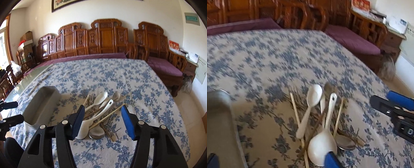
**Question:** Distance of the smaller white spoon at column 311, row 106 from the lens? Give it in cm. Answer in a sentence.
**Answer:** The smaller white spoon at column 311, row 106 is at a depth of 34.9 centimetres.

**Question:** Tell me how far into the scene the large white spoon at column 321, row 146 sits, measured from the camera. Give it in cm. Answer in a sentence.
**Answer:** The camera sees the large white spoon at column 321, row 146 at a depth of 24.9 centimetres.

**Question:** Depth of the metal spoon at column 345, row 142 from the viewer? Give it in cm. Answer in a sentence.
**Answer:** The distance between the camera and the metal spoon at column 345, row 142 comes out to 28.5 centimetres.

